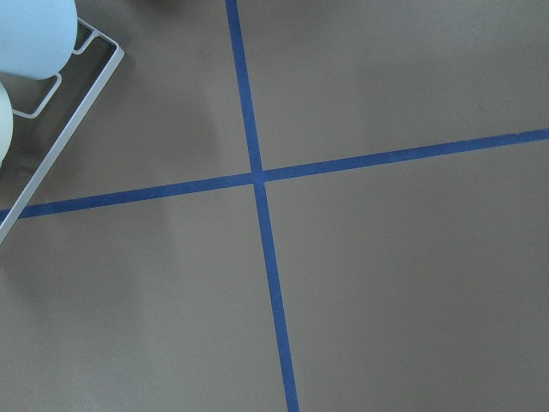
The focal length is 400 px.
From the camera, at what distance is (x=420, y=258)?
35.9cm

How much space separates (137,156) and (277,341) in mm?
206

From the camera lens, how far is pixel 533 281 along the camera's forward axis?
0.36m

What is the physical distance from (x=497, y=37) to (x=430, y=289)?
0.780ft

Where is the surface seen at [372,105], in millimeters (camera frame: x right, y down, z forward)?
(88, -93, 359)

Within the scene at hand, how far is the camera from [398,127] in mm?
359

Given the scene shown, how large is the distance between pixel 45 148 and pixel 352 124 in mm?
273

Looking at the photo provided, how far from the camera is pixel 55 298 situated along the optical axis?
0.35 metres

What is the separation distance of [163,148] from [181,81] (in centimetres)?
6.1

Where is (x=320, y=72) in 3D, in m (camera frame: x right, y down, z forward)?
(0.041, -0.122, 0.358)

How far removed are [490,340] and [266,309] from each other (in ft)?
0.67

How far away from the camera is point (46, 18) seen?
0.24 metres

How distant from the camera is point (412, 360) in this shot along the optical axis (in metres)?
0.36

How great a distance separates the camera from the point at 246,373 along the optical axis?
35.5 centimetres

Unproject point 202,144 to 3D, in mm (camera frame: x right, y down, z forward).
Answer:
(-65, -57, 356)

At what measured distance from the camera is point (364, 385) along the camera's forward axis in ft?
1.17

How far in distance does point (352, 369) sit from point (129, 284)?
0.698 feet

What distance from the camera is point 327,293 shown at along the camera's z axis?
35.7 centimetres
